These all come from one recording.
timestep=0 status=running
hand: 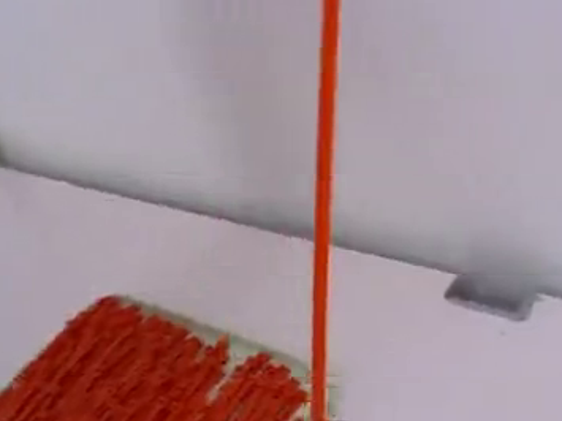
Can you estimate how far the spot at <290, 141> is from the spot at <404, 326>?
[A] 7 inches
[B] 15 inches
A

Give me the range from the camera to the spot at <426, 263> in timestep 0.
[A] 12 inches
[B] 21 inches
B

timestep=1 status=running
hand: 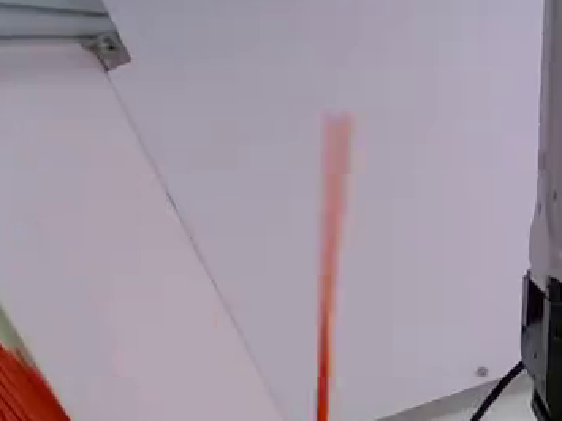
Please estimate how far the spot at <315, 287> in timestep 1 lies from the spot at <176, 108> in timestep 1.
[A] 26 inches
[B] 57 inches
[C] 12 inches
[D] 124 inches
C

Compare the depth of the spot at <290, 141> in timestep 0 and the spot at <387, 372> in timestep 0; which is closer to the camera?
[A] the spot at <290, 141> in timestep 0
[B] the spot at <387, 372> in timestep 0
B

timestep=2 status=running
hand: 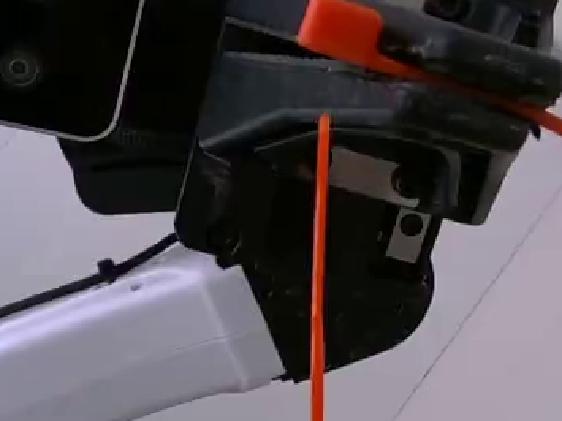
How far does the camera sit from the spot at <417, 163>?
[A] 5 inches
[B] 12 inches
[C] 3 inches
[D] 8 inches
A

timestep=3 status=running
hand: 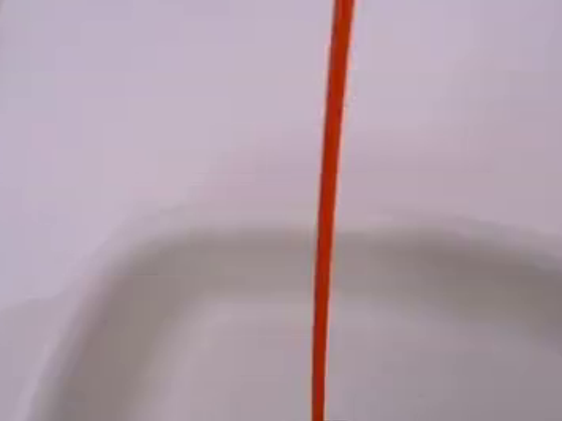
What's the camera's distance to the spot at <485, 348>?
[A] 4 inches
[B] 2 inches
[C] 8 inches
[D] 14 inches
C

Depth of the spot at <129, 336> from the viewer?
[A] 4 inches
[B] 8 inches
B

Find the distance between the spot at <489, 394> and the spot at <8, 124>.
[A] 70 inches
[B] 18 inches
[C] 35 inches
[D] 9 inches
D

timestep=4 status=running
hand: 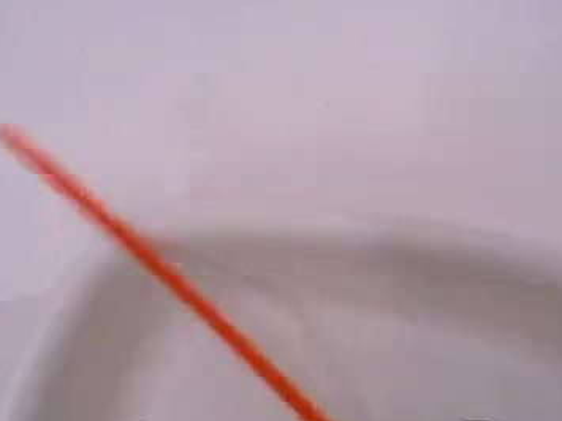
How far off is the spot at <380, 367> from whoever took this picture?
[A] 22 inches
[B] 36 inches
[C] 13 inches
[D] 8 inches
D

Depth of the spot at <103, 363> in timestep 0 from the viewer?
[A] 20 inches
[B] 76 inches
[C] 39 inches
A

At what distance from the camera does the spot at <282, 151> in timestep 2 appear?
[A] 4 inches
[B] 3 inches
A

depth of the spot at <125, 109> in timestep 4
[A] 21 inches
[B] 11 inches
B

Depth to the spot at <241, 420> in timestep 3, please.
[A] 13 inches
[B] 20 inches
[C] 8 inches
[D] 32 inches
C

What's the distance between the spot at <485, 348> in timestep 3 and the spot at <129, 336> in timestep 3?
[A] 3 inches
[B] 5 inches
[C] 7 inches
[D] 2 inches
B

